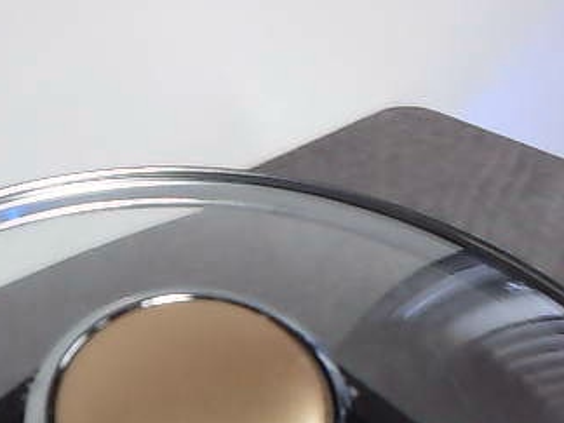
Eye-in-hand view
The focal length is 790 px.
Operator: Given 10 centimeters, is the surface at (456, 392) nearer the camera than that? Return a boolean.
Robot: false
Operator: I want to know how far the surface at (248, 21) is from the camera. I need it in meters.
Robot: 0.936
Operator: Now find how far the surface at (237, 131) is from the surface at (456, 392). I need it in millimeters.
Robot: 846
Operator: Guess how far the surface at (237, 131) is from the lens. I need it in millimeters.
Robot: 1000
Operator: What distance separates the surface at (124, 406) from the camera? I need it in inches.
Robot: 3.6
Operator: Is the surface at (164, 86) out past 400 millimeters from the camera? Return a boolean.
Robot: true
